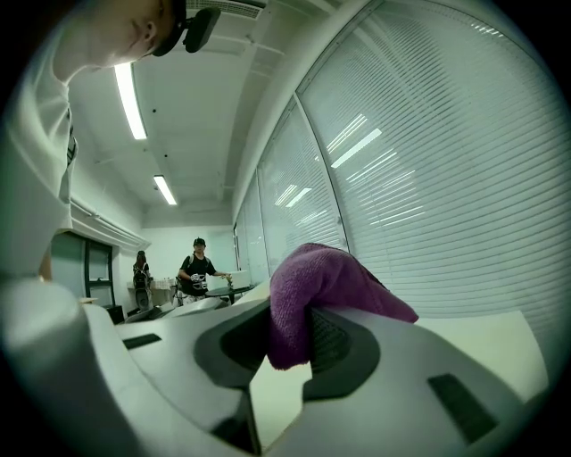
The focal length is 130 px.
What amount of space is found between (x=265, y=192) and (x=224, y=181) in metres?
2.733

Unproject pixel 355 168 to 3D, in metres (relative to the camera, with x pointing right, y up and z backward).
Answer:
(0.313, 0.280, -0.547)

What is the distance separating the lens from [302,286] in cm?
8.0

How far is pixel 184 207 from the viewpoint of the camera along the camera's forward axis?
3959mm

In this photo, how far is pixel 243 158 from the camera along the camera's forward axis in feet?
9.000

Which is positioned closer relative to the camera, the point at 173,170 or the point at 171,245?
the point at 173,170

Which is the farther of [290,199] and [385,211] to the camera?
[290,199]

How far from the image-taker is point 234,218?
4.137 metres

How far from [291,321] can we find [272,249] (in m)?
1.375

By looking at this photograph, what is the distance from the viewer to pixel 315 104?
726 mm

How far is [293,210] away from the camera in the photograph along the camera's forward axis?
1035 mm

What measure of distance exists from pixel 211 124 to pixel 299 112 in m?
2.075

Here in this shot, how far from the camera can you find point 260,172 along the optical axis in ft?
5.840

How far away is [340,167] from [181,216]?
198.01 inches

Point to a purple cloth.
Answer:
[326,286]

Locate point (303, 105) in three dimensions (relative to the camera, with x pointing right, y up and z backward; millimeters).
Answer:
(132, 969, -831)

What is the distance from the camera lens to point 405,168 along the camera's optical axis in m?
0.357
